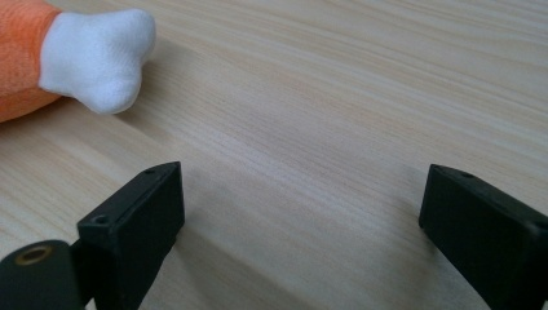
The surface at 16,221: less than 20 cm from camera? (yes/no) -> yes
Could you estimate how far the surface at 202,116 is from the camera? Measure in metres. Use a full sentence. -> The surface at 202,116 has a depth from the camera of 0.124 m.
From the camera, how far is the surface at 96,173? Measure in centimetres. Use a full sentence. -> The distance from the camera to the surface at 96,173 is 11.1 cm.
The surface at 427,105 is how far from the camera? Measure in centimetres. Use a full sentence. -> The z-distance from the camera to the surface at 427,105 is 12.6 cm.
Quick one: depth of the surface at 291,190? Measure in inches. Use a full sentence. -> The camera is separated from the surface at 291,190 by 4.2 in.
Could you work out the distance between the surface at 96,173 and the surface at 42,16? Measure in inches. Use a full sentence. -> In the real scene, the surface at 96,173 and the surface at 42,16 are separated by 2.3 in, point to point.
